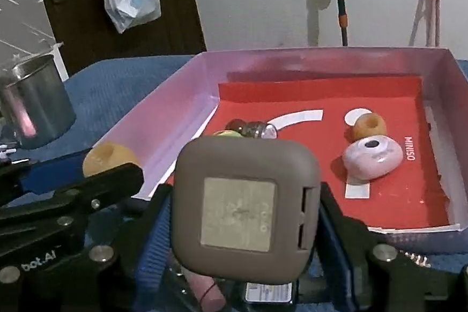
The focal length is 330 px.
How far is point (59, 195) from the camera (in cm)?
13.0
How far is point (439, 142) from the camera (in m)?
0.281
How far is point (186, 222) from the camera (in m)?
0.100
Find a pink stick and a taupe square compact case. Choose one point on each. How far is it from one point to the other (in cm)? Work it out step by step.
Pink stick: at (207, 293), depth ≈ 18.8 cm
Taupe square compact case: at (244, 213), depth ≈ 9.7 cm
Offset in the image plane ≈ 9.1 cm
Depth offset = 18.8 - 9.7 = 9.1 cm
Total distance = √(offset in the image plane² + depth offset²) = √(9.1² + 9.1²) = 12.9 cm
